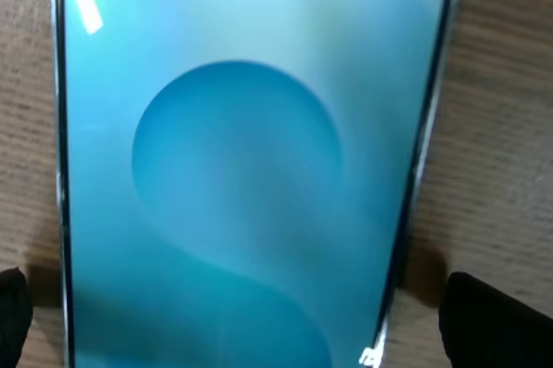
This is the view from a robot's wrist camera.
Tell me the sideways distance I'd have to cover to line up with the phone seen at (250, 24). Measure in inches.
Right by 0.1 inches.

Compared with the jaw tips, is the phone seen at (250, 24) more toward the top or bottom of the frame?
Top.

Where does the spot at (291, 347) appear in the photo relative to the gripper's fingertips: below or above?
Below.

